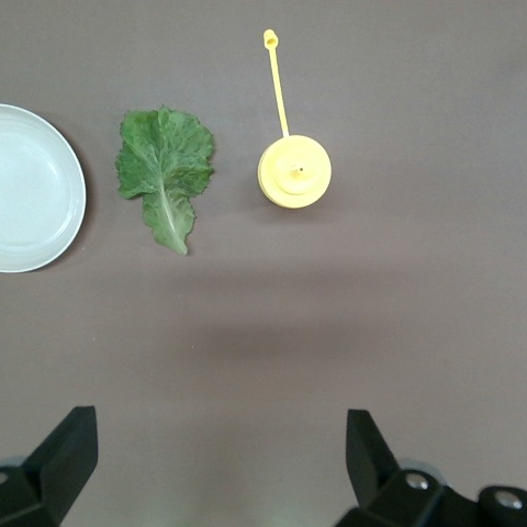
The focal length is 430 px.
> With the yellow squeeze bottle as the goal, is the required motion of the leaf to the left or to the right in the image?
Right.
> is the leaf more than 5 cm across
Yes.
